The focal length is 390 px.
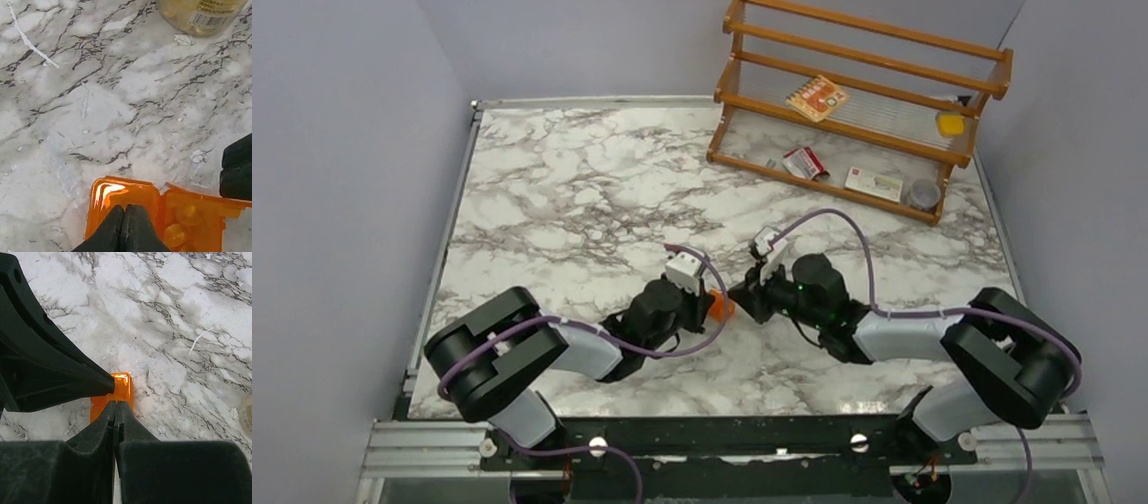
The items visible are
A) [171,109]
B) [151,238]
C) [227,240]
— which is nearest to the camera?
[151,238]

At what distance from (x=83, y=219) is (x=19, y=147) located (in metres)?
0.044

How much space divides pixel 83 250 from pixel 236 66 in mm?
156

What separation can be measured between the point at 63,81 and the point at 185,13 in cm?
7.3

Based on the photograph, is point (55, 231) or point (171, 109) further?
point (171, 109)

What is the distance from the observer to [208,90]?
207mm

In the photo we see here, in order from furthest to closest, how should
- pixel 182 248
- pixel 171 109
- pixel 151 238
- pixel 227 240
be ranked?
pixel 171 109 → pixel 227 240 → pixel 182 248 → pixel 151 238

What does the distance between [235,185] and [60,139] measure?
9.2 centimetres

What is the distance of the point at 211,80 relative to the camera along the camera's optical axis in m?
0.210

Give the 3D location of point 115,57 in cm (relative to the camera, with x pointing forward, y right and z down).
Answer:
(20.3, -0.5, -3.5)

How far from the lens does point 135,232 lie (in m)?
0.108

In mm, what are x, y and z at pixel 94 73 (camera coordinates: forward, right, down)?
(198, -15, -26)

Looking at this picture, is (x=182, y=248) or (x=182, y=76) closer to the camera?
(x=182, y=248)

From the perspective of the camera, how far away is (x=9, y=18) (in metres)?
0.200

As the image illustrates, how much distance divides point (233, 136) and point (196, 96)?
0.095 feet

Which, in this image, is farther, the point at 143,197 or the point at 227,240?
the point at 227,240

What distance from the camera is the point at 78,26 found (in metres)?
0.206

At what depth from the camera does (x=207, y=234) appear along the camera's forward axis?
155 mm

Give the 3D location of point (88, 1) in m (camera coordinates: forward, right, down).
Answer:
(0.213, -0.020, -0.066)

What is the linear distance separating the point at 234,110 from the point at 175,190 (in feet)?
0.230

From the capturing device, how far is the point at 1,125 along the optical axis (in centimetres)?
17.8

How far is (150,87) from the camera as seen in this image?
0.201 metres

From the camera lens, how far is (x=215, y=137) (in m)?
0.197
